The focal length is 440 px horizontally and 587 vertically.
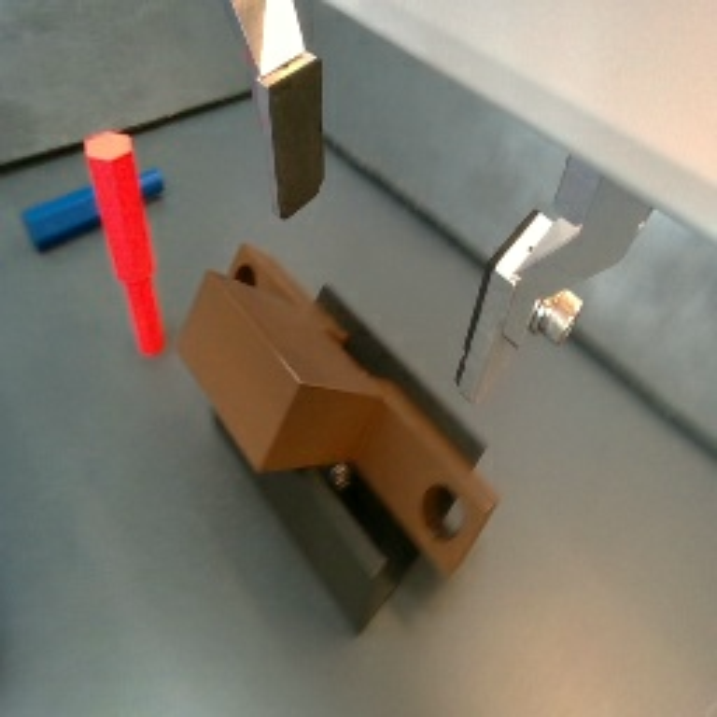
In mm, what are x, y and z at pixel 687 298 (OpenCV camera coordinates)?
(231, -33, 297)

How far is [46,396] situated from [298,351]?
17.4cm

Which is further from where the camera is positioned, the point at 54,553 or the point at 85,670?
the point at 54,553

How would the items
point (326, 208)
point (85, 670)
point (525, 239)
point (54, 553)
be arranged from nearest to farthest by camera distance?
1. point (525, 239)
2. point (85, 670)
3. point (54, 553)
4. point (326, 208)

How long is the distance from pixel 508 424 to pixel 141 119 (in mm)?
392

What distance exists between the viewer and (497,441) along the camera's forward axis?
0.884 ft

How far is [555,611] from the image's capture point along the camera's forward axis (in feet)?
0.708

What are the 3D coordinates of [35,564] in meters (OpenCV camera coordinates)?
(-0.145, 0.070, 0.200)

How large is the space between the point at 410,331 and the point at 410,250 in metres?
0.078

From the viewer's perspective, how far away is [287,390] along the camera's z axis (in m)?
0.153

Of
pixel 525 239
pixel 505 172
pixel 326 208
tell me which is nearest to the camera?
pixel 525 239

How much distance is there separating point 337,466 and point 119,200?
0.148m

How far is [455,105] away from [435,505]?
0.289m

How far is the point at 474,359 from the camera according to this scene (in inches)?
4.76

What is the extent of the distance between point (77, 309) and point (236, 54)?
0.301 m

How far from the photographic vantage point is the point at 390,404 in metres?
0.210

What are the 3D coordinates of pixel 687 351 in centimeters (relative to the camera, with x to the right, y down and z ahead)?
(22.8, -0.5, 29.3)

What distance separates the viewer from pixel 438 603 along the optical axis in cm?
21.2

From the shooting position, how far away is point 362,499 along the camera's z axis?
230 mm

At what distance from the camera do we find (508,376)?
301mm

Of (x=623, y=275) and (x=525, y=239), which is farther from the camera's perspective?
(x=623, y=275)

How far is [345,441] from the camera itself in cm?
20.2

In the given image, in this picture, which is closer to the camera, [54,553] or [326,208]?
[54,553]
